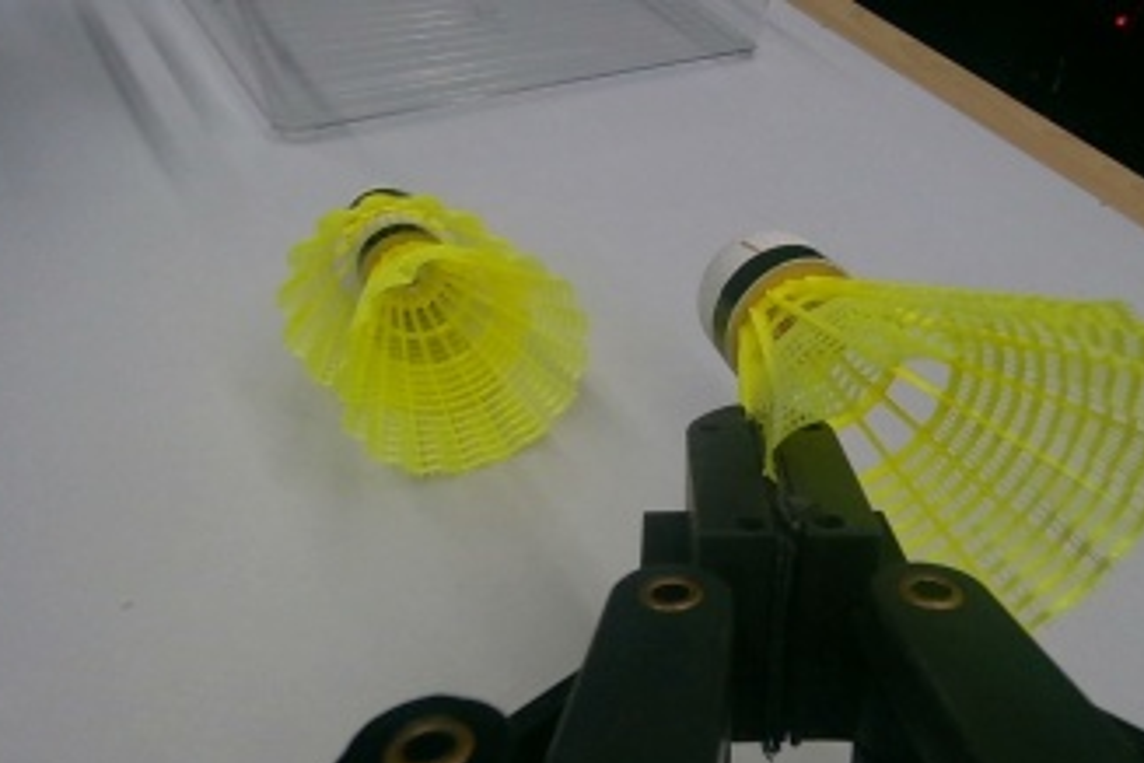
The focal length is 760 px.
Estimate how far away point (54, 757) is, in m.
0.149
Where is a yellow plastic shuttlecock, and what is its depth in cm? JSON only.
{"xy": [435, 320], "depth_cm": 22.8}
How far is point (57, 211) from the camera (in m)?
0.246
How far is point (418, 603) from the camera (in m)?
0.181
